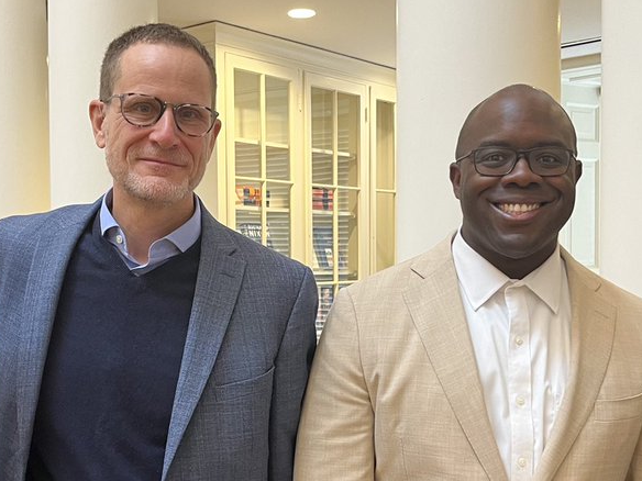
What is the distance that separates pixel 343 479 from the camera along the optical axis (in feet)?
4.93

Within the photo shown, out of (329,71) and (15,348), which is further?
(329,71)

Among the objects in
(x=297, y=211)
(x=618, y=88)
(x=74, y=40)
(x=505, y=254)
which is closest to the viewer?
(x=505, y=254)

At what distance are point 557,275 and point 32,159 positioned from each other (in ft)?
13.4

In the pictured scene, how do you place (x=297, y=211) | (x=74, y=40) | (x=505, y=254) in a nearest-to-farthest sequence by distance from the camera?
(x=505, y=254) → (x=74, y=40) → (x=297, y=211)

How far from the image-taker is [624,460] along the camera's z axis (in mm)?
1535

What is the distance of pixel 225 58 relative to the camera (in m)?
5.93

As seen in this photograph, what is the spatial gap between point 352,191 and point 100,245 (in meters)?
5.48

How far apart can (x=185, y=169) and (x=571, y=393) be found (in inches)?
28.2

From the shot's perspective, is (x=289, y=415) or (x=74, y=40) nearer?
(x=289, y=415)

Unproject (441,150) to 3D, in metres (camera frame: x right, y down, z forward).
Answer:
(0.38, -0.28, 3.02)

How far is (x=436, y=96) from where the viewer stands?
3011 mm

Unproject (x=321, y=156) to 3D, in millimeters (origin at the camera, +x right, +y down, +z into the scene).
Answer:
(3, -591, 6837)

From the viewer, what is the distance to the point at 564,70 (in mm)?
6687

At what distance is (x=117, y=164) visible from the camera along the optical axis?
5.20ft

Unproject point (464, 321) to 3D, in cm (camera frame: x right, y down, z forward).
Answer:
(23, 13, 153)

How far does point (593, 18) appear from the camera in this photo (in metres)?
5.55

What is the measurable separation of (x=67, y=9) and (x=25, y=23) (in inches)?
22.4

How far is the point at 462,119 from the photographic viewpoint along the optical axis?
9.70ft

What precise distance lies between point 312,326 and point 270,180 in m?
4.75

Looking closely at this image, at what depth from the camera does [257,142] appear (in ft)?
20.6

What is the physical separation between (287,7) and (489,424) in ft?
14.5
